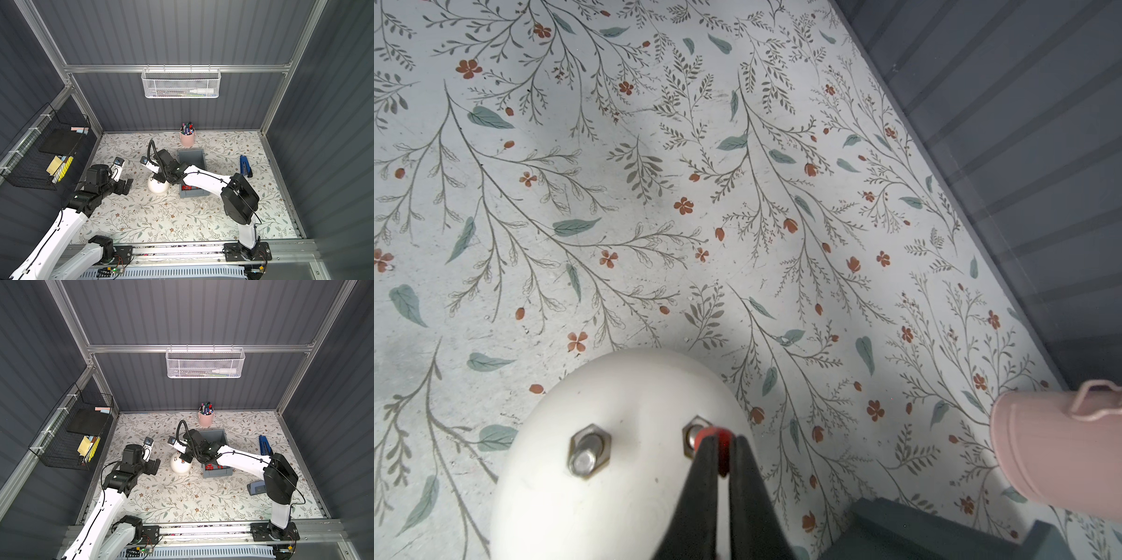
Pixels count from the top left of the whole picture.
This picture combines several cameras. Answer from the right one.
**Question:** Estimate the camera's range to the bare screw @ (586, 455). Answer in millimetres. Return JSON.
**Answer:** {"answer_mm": 99}

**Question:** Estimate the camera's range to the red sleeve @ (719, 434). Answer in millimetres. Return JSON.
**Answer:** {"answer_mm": 94}

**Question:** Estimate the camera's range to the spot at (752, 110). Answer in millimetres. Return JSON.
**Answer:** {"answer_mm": 344}

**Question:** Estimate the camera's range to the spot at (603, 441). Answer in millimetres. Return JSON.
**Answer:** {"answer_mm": 107}

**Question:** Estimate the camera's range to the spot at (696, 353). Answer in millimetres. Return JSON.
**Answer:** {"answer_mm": 243}

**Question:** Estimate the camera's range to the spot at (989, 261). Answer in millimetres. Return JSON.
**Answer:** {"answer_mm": 405}

